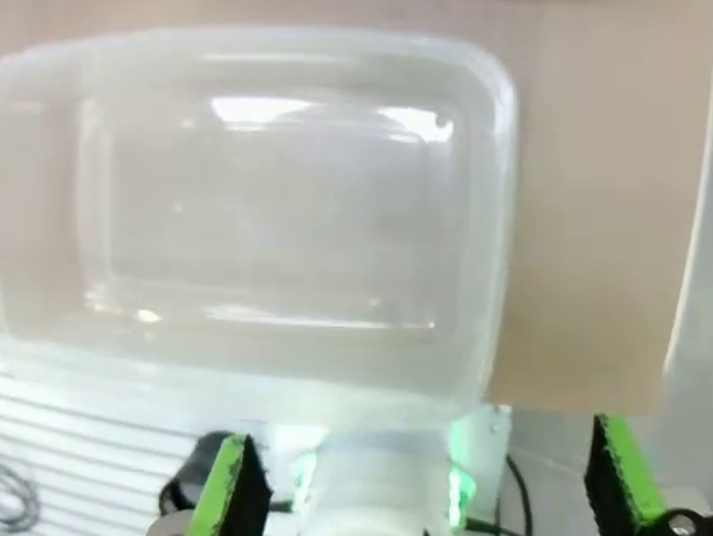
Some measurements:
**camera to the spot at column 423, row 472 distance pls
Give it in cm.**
Around 50.4 centimeters

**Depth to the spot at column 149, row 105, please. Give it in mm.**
Around 403 millimeters

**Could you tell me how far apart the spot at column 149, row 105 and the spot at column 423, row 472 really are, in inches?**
Around 14.8 inches

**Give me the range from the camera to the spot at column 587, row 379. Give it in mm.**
Around 403 millimeters

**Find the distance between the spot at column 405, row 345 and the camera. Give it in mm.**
Around 411 millimeters

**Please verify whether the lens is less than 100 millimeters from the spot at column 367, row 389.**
No

